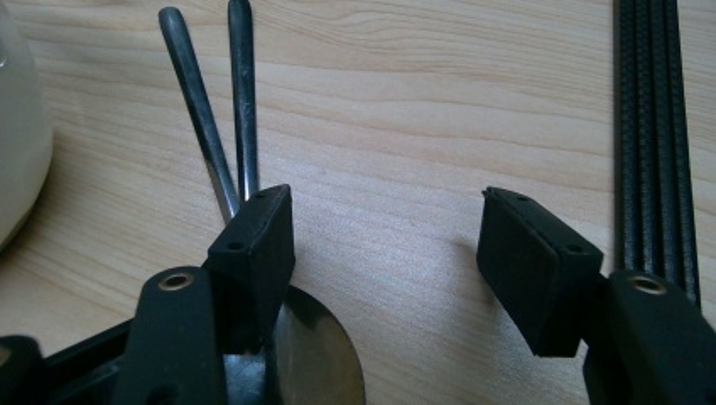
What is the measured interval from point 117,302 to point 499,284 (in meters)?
0.100

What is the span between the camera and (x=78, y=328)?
9.7 cm

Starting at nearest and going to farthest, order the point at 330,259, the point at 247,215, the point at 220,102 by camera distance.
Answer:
the point at 247,215, the point at 330,259, the point at 220,102

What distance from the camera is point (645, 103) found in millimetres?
136

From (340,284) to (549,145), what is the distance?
0.288 ft

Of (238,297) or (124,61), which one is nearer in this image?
(238,297)

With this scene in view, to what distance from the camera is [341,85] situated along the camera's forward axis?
0.467 ft

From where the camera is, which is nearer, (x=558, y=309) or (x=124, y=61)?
(x=558, y=309)

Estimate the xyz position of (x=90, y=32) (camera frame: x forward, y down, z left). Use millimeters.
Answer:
(156, -73, 115)

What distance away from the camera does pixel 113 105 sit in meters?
0.136

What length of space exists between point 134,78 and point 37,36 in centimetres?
5.4

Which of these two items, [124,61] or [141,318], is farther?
[124,61]

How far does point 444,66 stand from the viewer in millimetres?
148

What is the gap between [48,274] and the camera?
0.104 metres

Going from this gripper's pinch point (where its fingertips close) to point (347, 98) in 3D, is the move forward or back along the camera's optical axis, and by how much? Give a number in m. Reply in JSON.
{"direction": "forward", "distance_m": 0.026}

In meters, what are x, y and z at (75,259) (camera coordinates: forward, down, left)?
(0.107, 0.017, 0.083)

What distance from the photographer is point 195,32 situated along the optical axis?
0.157 metres

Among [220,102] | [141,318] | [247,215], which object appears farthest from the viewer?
[220,102]

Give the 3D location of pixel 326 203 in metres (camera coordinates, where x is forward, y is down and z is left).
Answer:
(0.117, 0.000, 0.010)

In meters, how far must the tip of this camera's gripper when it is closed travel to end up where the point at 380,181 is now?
0.016

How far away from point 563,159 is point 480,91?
4.0 centimetres

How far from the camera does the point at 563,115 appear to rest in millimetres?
136

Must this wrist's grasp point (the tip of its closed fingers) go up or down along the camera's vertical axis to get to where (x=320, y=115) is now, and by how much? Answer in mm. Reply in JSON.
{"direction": "up", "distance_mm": 38}

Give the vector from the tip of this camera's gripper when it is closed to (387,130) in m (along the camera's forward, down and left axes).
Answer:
(0.019, -0.032, -0.002)

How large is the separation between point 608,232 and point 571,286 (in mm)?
63

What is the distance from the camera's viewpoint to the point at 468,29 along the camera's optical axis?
0.160 metres

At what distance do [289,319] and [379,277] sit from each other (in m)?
0.031
